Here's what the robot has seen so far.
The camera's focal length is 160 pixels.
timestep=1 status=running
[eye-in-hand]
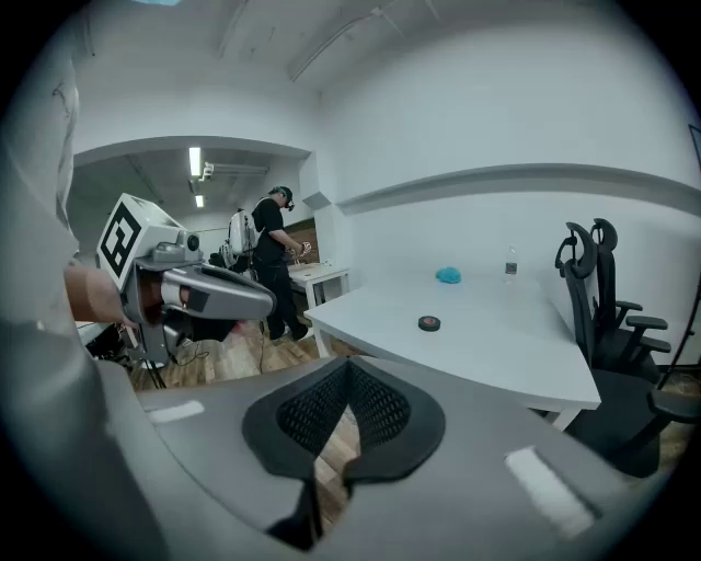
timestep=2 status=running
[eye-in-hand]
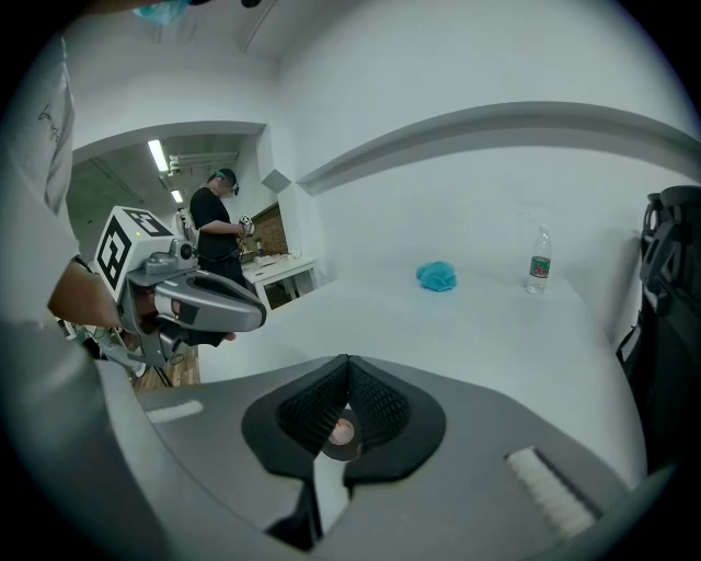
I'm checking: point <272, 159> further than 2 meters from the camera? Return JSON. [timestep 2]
{"answer": false}
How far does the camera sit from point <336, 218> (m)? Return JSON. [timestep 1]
{"answer_m": 1.88}
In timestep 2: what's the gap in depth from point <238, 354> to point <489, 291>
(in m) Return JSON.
{"answer_m": 0.10}
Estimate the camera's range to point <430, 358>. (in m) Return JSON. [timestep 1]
{"answer_m": 0.38}
